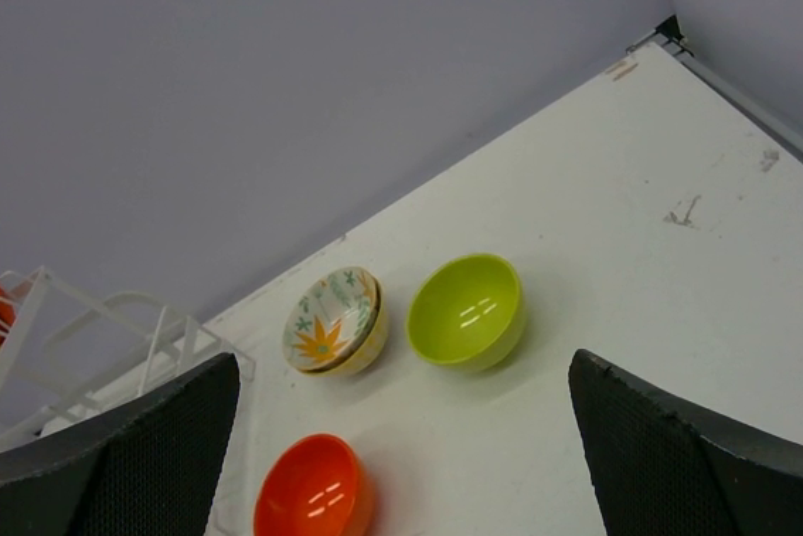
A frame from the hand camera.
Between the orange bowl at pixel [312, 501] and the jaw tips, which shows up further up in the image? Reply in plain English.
The jaw tips are further up in the image.
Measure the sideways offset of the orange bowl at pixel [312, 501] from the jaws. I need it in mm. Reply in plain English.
To line the gripper up with the orange bowl at pixel [312, 501], it needs to move 84 millimetres to the left.
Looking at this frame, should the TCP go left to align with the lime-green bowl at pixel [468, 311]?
No.
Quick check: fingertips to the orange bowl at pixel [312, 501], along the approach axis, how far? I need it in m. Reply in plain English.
Along the gripper's pointing direction, the orange bowl at pixel [312, 501] lies ahead of the fingertips by 0.085 metres.
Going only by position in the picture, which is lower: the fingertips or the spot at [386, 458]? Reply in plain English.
In the picture, the spot at [386, 458] appears lower than the fingertips.
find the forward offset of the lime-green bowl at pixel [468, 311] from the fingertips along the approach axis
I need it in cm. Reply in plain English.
In the gripper's forward direction, the gap from the tips to the lime-green bowl at pixel [468, 311] measures 23.2 centimetres.
